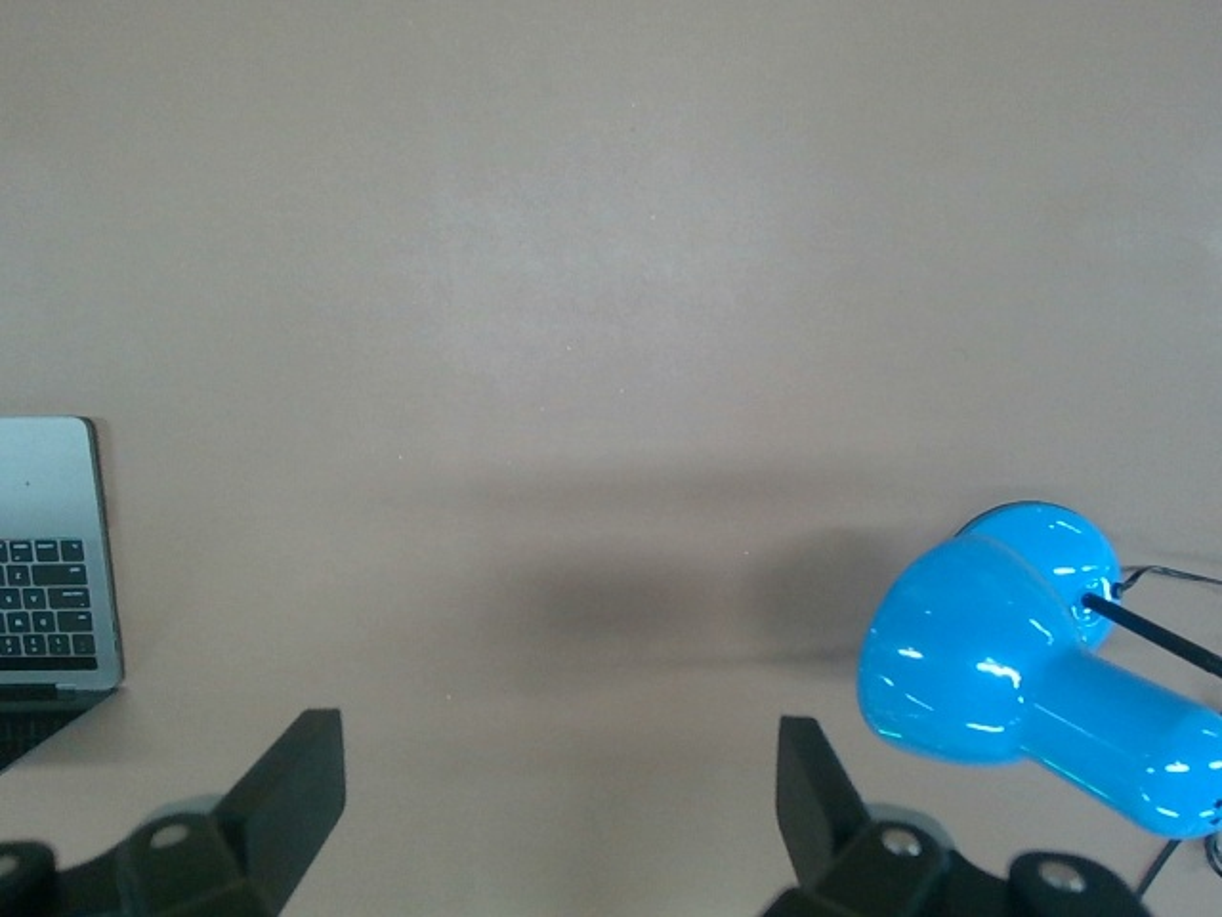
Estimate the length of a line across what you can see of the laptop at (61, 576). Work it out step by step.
Physical span ≈ 22.2 cm
Endpoints: (61, 417), (61, 728)
Span in the image = 728 - 417 = 311 px
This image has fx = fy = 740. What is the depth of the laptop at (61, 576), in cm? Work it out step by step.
Distance = focal length * physical span / span in the image = 740 * 22.2 / 311 = 52.8 cm
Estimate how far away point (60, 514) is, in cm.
54.3
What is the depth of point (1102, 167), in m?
0.52
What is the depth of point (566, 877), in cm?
59.8
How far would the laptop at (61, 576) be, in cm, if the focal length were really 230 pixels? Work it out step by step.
Distance = focal length * physical span / span in the image = 230 * 22.2 / 311 = 16.4 cm
